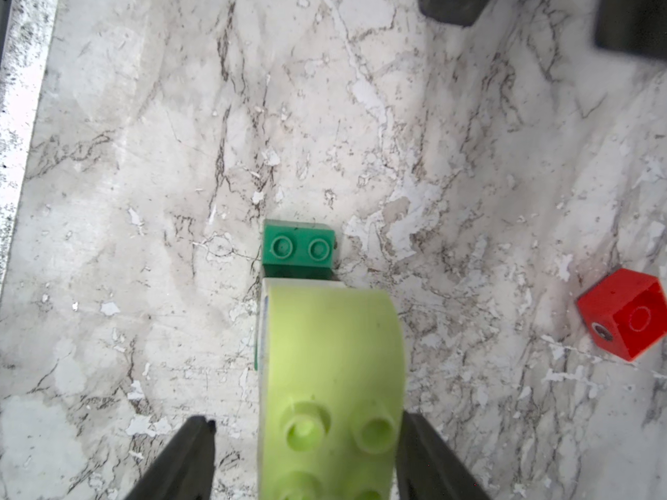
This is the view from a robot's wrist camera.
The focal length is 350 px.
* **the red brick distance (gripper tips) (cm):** 19.4
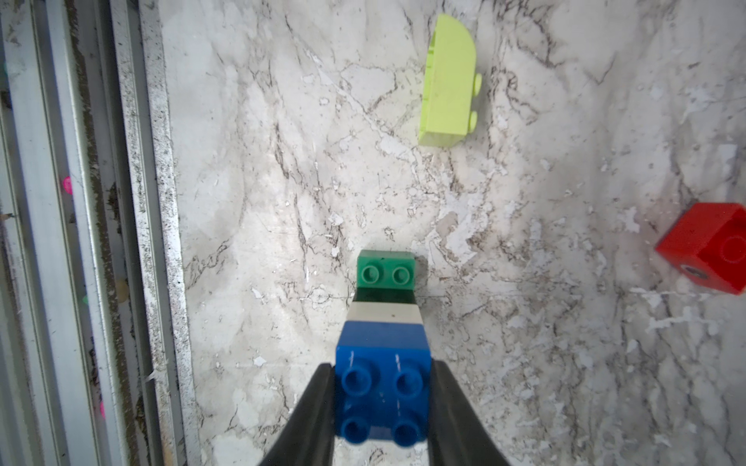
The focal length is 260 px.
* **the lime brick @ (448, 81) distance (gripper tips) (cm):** 12.1
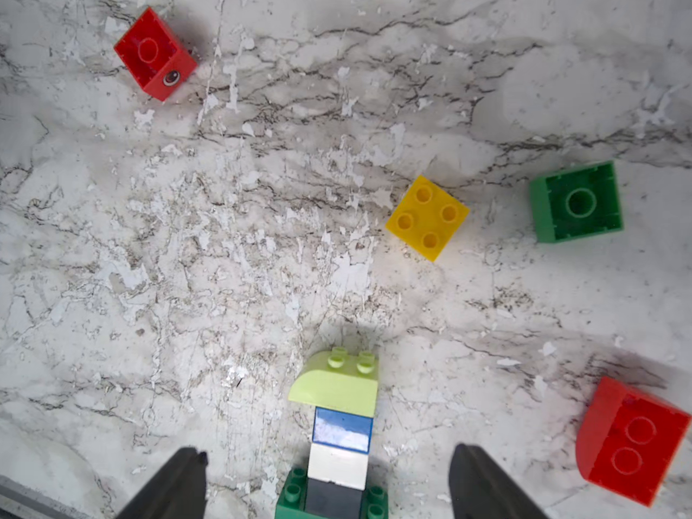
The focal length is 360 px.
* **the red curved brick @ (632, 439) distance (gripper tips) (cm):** 17.3
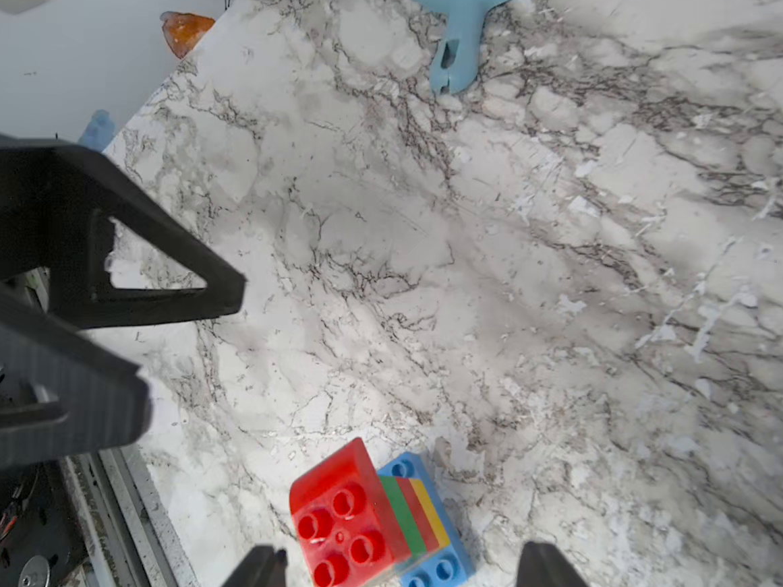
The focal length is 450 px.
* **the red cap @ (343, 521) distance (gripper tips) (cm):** 7.6
